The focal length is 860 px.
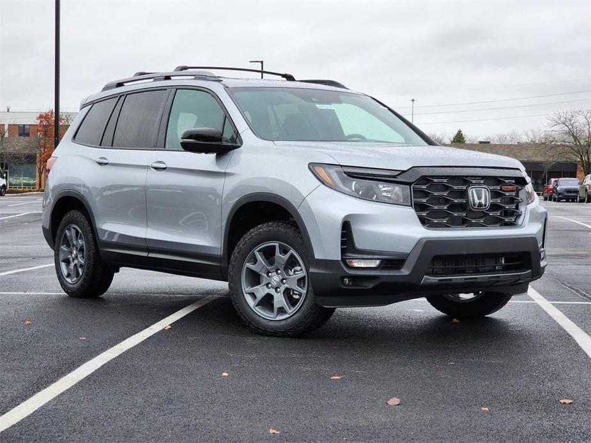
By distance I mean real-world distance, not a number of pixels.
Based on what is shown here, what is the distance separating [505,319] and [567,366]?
1.86 m

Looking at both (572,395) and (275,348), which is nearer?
(572,395)

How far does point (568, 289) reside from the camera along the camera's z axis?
936 centimetres

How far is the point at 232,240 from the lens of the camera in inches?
262

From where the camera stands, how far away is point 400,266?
5688 millimetres

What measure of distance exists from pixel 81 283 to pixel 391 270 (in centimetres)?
373

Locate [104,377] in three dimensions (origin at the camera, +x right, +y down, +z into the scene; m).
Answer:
(-1.13, 0.92, 5.11)

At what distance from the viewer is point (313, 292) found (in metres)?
5.93

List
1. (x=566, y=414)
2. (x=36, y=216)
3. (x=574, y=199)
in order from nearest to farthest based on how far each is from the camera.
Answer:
(x=566, y=414) → (x=36, y=216) → (x=574, y=199)

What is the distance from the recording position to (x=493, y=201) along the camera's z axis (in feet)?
19.9

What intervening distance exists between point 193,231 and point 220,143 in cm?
80

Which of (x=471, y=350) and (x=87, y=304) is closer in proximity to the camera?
(x=471, y=350)

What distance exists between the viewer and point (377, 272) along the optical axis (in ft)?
18.7

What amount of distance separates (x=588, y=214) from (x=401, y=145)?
25265 mm

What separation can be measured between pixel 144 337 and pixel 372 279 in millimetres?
1818

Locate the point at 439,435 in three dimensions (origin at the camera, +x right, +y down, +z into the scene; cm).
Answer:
(67, 99, 402)

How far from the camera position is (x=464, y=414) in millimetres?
4355

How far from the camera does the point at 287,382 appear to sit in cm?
502

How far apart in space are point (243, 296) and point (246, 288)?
7cm

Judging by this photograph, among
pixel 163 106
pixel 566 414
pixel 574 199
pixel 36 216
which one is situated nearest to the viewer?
pixel 566 414

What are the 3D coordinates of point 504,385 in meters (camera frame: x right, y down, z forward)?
(1.20, 0.94, 4.98)

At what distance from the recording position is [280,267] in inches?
245

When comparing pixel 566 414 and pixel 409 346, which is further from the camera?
pixel 409 346
